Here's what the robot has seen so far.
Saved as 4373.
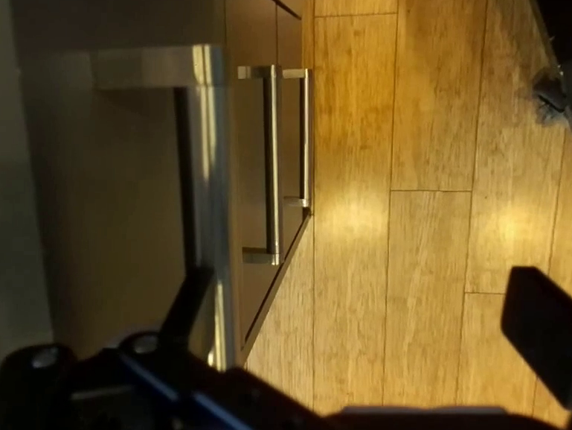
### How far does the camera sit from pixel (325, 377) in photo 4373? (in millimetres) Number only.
1061

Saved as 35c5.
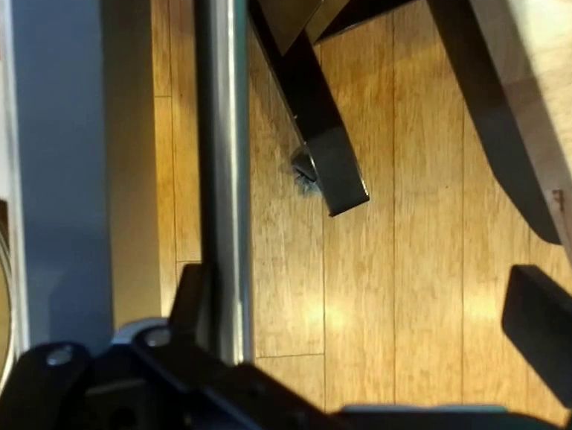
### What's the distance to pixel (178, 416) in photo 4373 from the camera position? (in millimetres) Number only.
98

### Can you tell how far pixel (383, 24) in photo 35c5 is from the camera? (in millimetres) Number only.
1026

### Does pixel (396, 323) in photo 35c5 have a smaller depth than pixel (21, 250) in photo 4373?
no

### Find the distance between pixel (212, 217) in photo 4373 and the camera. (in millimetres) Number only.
152

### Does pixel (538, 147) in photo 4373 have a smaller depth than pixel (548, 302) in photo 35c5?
no

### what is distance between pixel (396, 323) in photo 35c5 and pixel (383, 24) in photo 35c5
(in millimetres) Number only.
560

